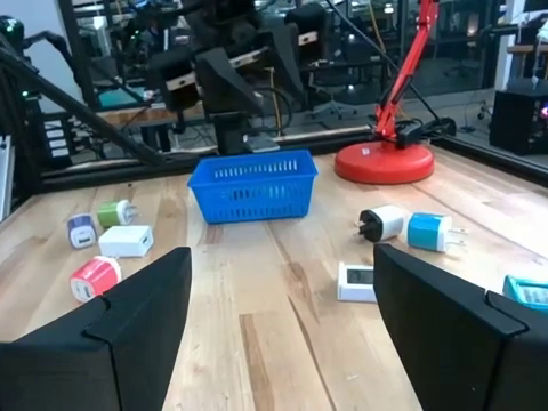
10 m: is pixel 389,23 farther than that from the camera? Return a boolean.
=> false
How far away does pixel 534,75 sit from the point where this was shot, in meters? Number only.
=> 3.209
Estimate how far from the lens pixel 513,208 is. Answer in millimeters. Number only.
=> 435
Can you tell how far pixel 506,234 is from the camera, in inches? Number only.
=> 15.1
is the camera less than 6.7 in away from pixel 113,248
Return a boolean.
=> false
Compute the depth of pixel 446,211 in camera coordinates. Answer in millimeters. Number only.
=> 440
